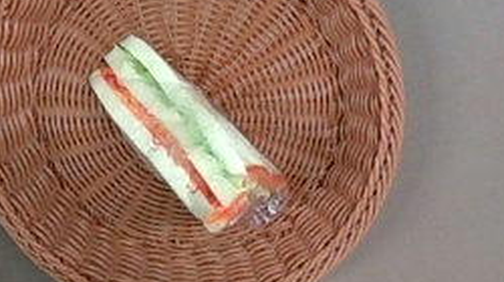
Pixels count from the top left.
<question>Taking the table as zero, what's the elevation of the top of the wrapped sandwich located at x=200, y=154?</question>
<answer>Approximately 13.0 centimetres.</answer>
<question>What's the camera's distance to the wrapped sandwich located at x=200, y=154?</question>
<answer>Approximately 47.1 centimetres.</answer>
